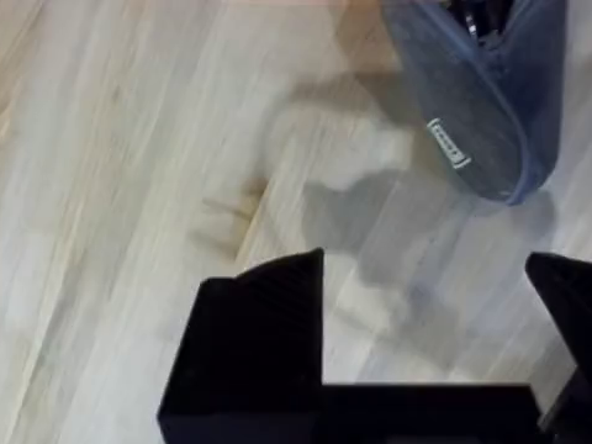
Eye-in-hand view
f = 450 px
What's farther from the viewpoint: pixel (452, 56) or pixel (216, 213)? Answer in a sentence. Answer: I'd go with pixel (216, 213).
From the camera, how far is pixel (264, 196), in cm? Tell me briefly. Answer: Around 37.1 cm.
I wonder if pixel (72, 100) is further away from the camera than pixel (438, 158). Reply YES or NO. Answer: YES
